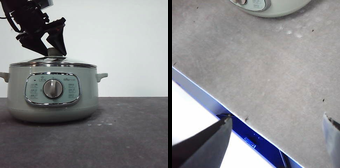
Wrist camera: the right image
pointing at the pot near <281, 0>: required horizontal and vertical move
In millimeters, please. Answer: Move the gripper 3mm to the right and 94mm up.
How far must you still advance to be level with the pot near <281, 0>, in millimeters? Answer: About 289mm along the axis.
